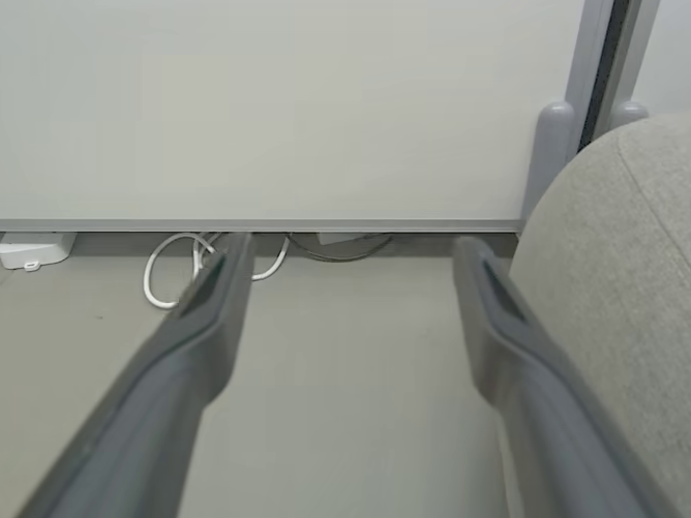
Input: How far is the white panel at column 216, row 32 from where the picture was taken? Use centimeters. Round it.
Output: 53 cm
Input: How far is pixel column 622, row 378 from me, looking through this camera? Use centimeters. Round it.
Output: 20 cm
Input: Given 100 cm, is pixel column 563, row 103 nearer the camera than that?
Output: Yes
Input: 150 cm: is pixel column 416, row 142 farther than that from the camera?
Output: No
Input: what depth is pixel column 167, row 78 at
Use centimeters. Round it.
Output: 56 cm
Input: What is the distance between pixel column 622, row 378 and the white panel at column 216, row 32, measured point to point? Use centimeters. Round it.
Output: 50 cm
